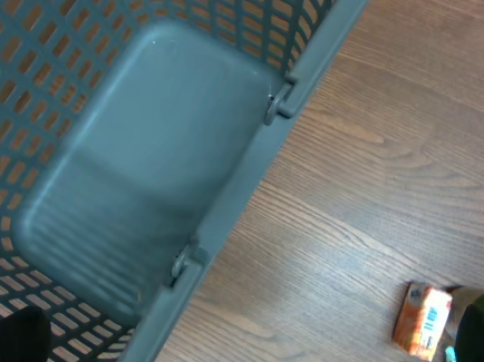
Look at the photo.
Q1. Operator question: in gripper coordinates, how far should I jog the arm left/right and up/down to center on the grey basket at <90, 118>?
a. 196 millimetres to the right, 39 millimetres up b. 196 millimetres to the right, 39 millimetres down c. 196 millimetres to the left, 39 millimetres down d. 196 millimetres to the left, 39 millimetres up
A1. c. 196 millimetres to the left, 39 millimetres down

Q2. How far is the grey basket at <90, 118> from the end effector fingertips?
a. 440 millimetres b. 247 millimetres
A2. a. 440 millimetres

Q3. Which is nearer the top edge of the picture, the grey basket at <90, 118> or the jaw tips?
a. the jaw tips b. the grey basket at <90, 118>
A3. b. the grey basket at <90, 118>

